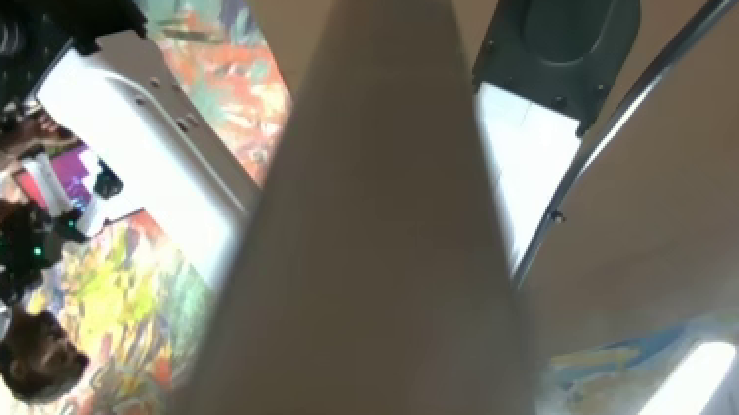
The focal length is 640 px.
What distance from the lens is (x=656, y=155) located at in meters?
0.879

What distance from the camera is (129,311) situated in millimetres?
2793

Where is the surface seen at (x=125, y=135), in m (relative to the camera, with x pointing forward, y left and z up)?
(0.373, 0.138, 0.040)

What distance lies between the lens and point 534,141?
11.02 inches

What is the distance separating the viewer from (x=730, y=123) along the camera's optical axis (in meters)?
0.852

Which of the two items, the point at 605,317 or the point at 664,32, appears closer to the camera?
the point at 664,32

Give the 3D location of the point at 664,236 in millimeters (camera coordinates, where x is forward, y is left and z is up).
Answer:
(919, -432, -42)

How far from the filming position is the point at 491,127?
0.283 meters

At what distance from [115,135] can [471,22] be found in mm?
609

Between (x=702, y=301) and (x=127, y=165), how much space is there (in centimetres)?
88.0

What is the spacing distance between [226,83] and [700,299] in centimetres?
229.5

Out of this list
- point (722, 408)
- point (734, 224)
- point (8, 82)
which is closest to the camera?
point (8, 82)

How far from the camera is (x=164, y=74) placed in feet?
1.306

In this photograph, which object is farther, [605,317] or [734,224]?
[605,317]

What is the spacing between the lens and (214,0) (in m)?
2.690

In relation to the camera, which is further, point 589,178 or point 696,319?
point 696,319

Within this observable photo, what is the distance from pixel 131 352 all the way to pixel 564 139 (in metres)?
2.918

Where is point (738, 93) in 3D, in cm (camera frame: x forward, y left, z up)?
(83.7, -48.8, 15.0)

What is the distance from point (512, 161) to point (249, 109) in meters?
2.653

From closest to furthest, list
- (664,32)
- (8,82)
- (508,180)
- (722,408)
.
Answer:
(508,180), (8,82), (664,32), (722,408)

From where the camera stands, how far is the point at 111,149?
0.380m

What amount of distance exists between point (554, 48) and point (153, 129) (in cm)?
22.8

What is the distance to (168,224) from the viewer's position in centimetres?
38.8
